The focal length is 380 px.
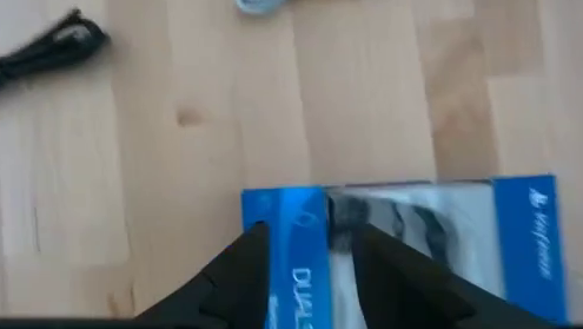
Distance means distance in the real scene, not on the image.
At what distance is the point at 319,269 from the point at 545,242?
12.4 cm

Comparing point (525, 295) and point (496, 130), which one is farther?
point (496, 130)

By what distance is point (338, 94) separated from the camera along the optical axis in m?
0.28

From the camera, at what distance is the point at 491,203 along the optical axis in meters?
0.22

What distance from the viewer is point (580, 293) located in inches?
11.04

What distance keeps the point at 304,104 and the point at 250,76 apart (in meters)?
0.04

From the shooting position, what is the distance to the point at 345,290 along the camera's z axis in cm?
20.2

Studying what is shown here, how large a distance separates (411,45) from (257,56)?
0.11 meters

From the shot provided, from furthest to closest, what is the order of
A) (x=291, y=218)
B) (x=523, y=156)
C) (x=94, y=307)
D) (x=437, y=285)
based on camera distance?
(x=523, y=156) > (x=94, y=307) > (x=291, y=218) > (x=437, y=285)

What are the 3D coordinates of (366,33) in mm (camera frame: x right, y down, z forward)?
(55, -96, 284)

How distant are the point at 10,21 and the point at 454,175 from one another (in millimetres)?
338

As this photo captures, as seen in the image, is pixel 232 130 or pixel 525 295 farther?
pixel 232 130

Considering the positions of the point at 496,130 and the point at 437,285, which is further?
the point at 496,130

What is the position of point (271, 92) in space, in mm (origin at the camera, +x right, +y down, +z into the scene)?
(-15, -51, 276)

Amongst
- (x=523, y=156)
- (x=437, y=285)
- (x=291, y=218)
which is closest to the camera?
(x=437, y=285)

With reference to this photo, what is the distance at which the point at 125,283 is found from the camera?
25.7 cm

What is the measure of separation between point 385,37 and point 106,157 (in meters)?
0.22

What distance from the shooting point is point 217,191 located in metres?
0.27

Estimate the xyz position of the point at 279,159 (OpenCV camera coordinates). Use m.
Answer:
(-0.009, -0.003, 0.272)

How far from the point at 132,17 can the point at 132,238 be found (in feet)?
0.52

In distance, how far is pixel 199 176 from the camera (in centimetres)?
26.7

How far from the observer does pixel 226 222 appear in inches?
10.43

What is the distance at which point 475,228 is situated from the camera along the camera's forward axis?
214mm
